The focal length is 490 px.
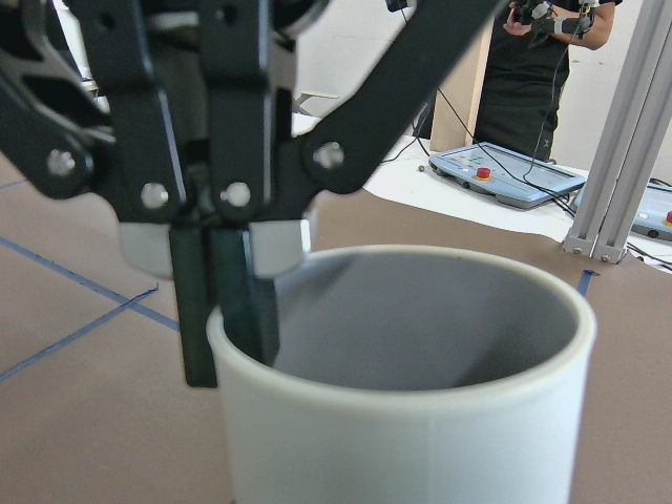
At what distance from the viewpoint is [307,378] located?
0.465ft

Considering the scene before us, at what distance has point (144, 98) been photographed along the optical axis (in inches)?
3.38

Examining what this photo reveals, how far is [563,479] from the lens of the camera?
0.324 ft

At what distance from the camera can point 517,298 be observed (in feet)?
0.421

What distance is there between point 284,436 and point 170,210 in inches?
1.83

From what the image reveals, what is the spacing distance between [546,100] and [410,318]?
1.475 meters

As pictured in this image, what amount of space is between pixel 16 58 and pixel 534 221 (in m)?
0.967

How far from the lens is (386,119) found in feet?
0.263

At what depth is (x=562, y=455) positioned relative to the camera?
95mm

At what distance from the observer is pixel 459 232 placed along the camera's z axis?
0.669m

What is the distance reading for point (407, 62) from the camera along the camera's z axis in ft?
0.252

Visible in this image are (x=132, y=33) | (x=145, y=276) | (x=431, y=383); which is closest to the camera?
(x=132, y=33)

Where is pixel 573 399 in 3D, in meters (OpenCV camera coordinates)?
(0.045, 0.029, 0.093)

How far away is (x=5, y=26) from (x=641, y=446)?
0.450m

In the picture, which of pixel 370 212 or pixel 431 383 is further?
pixel 370 212

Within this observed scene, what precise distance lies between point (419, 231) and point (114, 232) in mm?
406

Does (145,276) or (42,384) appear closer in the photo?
(42,384)

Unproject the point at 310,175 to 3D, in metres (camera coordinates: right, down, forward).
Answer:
(-0.005, -0.013, 0.088)

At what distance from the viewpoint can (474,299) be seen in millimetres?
138

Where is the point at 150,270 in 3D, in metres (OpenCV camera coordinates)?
(-0.038, 0.004, 0.098)

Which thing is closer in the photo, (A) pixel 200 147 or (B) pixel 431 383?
(A) pixel 200 147

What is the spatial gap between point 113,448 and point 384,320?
0.977 feet

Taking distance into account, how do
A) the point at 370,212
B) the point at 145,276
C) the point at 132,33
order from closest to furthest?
1. the point at 132,33
2. the point at 145,276
3. the point at 370,212
